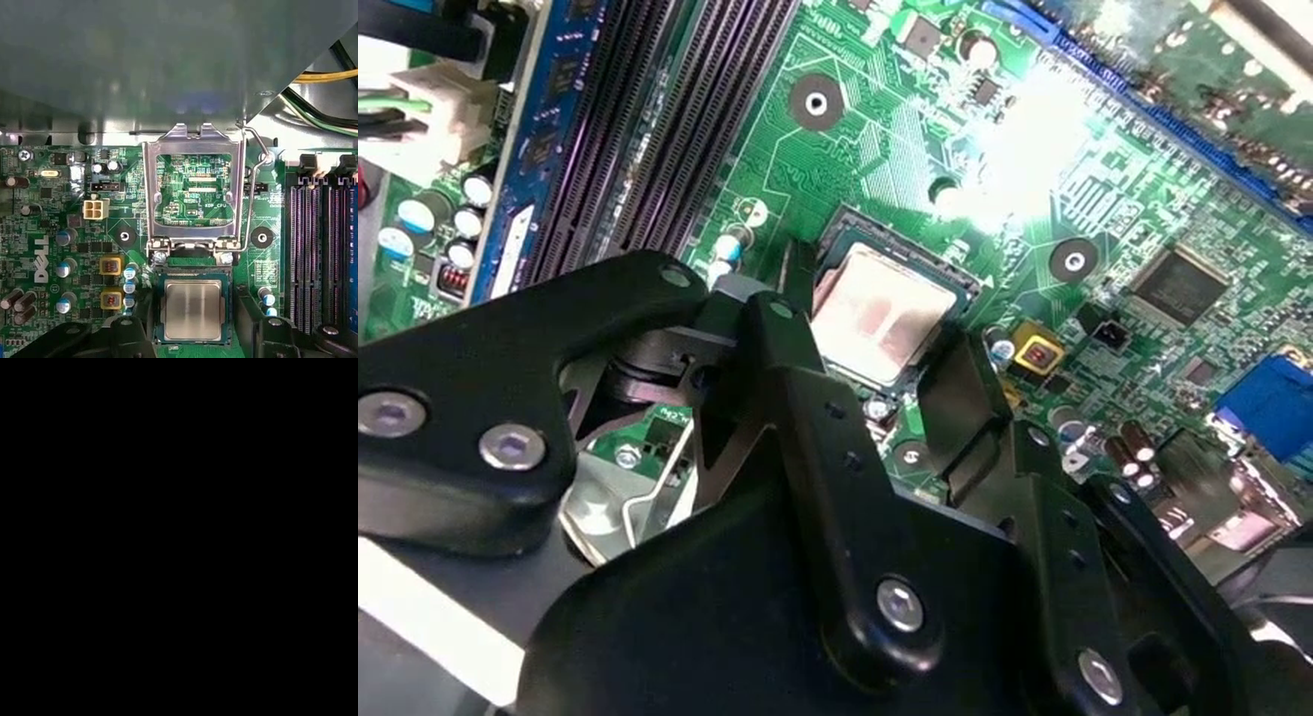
The spot at column 219, row 332 lies at roughly 0.154 m from the camera.
The z-distance from the camera to the spot at column 208, row 330 is 0.154 m.
The distance from the camera to the spot at column 145, row 185 is 0.146 m.
